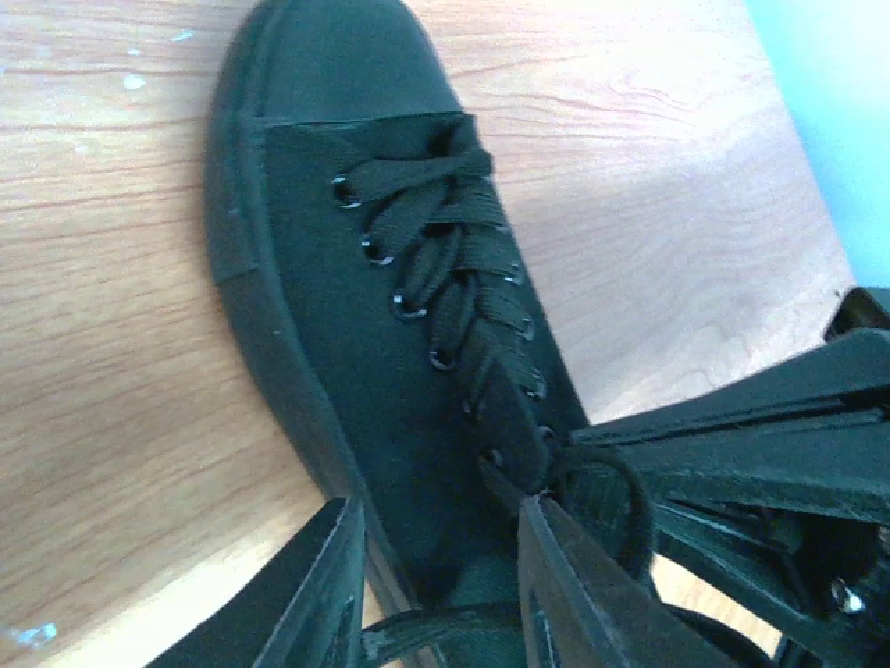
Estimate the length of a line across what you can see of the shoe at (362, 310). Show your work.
Physical span ≈ 8.2 cm
Edges: (243, 355), (519, 253)
Apparent span = sqrt((519 - 243)^2 + (355 - 253)^2) = 294 px
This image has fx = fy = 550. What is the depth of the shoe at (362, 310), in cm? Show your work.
Distance = focal length * physical span / apparent span = 550 * 8.2 / 294 = 15.3 cm
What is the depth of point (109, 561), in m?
0.122
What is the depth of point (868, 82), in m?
0.529
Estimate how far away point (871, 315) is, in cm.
13.5
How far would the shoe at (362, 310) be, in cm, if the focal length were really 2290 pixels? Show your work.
Distance = focal length * physical span / apparent span = 2290 * 8.2 / 294 = 63.9 cm
